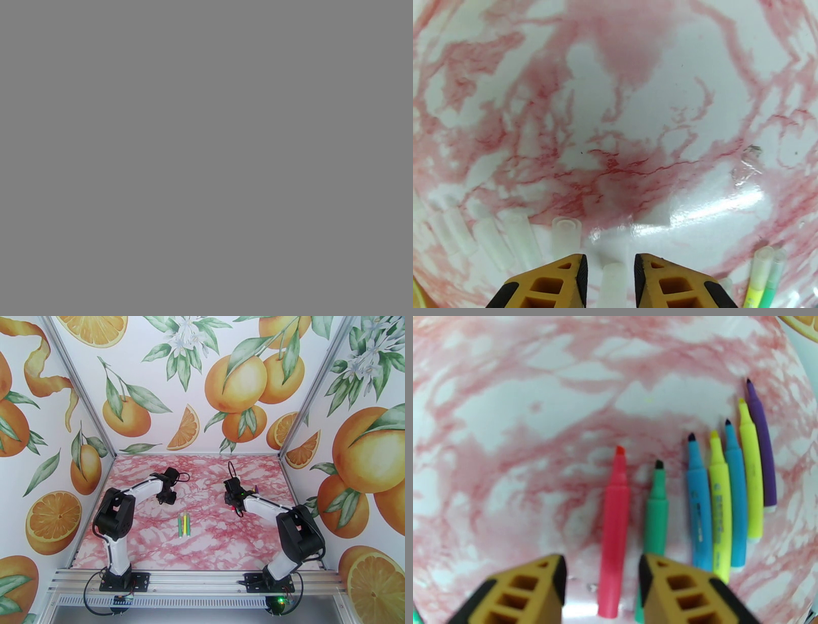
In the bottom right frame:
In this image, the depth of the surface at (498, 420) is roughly 14.3 cm.
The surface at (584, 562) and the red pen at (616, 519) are 3.9 cm apart.
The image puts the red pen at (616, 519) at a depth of 12.6 cm.
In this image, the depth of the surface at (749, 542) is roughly 13.8 cm.
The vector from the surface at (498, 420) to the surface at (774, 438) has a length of 24.8 cm.
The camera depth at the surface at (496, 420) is 14.3 cm.
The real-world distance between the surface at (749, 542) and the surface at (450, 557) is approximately 25.7 cm.
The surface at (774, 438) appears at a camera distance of 15.2 cm.
